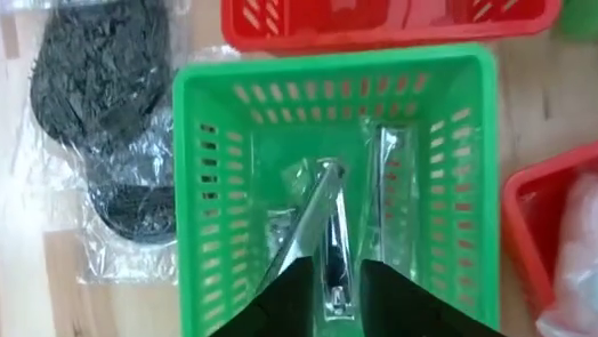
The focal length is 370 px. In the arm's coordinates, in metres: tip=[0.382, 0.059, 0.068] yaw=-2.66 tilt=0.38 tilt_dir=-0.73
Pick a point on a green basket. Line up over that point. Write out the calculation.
Green basket: pixel (272, 112)
Spot straight below the gripper: (343, 246)
Gap right in the picture ≈ -0.031 m
Gap up in the picture ≈ 0.061 m
Picture right, in the arm's axes = (cos(yaw), sin(yaw)) = (cos(-2.66), sin(-2.66)) = (-0.886, -0.463)
Picture up, in the arm's axes = (-sin(yaw), cos(yaw)) = (0.463, -0.886)
Move = gap right × picture right + gap up × picture up = -0.031 × (-0.886, -0.463) + 0.061 × (0.463, -0.886) = (0.056, -0.040) m
Goal = tip + move = (0.382, 0.059) + (0.056, -0.040) = (0.438, 0.019) m
Distance to move = √(0.056² + (-0.040)²) = 0.069 m
Already lined up (within 0.02 m)? 0.069 ≥ 0.02, so no
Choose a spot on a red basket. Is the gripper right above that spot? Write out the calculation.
Red basket: pixel (274, 26)
Spot straight below the gripper: (343, 246)
Gap right in the picture ≈ -0.032 m
Gap up in the picture ≈ 0.101 m
Picture right, in the arm's axes = (cos(yaw), sin(yaw)) = (cos(-2.66), sin(-2.66)) = (-0.886, -0.463)
Picture up, in the arm's axes = (-sin(yaw), cos(yaw)) = (0.463, -0.886)
Move = gap right × picture right + gap up × picture up = -0.032 × (-0.886, -0.463) + 0.101 × (0.463, -0.886) = (0.075, -0.075) m
Goal = tip + move = (0.382, 0.059) + (0.075, -0.075) = (0.457, -0.016) m
Distance to move = √(0.075² + (-0.075)²) = 0.106 m
Lined up (within 0.02 m)? 0.106 ≥ 0.02, so no
